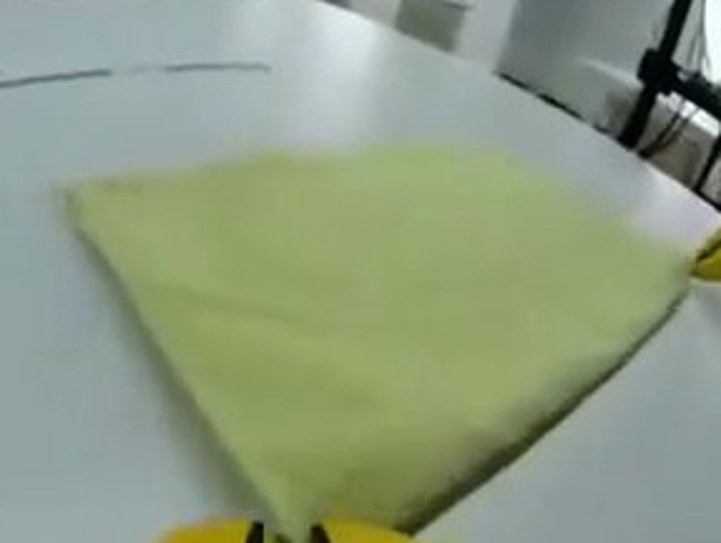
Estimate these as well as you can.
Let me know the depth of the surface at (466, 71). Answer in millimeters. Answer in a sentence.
The distance from the camera to the surface at (466, 71) is 753 mm.

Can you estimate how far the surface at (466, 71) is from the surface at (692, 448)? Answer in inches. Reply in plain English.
Straight-line distance, the surface at (692, 448) to the surface at (466, 71): 26.1 in.

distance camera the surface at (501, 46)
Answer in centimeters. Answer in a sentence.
The depth of the surface at (501, 46) is 443.2 cm.

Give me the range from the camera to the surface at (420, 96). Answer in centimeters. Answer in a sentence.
Seen from the camera, the surface at (420, 96) lies at a depth of 55.0 cm.

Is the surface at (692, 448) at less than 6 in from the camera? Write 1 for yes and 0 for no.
0

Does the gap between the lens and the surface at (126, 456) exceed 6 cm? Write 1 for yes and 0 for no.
1

